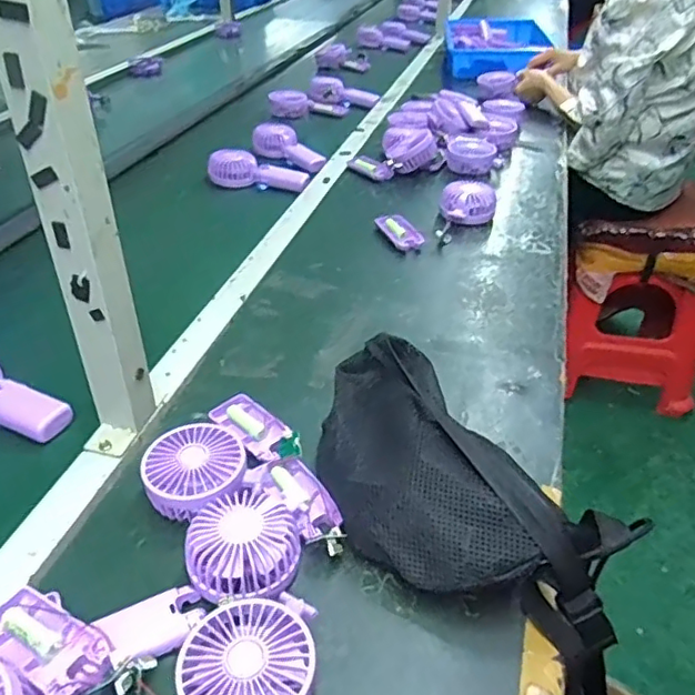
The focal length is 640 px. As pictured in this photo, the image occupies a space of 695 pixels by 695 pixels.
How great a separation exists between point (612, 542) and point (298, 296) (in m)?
0.504

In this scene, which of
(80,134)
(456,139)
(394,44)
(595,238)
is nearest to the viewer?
(80,134)

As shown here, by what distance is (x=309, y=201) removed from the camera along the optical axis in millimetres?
1090

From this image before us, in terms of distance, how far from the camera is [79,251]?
1.687 feet

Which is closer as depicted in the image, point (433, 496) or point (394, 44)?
point (433, 496)

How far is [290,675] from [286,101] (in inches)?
56.52

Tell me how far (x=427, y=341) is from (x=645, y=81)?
958 mm

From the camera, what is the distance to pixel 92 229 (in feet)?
1.660

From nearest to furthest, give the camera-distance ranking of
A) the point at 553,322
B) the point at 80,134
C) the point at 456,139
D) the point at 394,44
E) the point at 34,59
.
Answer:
1. the point at 34,59
2. the point at 80,134
3. the point at 553,322
4. the point at 456,139
5. the point at 394,44

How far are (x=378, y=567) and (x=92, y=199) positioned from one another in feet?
1.208

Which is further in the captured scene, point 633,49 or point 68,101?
point 633,49

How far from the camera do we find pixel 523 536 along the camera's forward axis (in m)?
0.453

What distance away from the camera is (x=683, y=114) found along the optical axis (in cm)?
138.5

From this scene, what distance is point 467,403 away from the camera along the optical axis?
2.228ft

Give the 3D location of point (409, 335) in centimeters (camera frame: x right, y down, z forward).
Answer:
(7.5, -1.4, 78.1)

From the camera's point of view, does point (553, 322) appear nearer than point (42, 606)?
No

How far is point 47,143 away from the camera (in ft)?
1.512

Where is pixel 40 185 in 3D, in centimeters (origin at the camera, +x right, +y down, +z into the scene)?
(-23.3, -12.2, 48.4)

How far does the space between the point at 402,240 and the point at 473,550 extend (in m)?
0.583

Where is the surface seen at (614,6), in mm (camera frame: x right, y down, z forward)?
(535, -684, 1281)

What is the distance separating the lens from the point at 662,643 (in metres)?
1.272

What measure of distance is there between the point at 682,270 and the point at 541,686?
1.463m

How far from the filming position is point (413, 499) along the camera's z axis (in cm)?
49.1
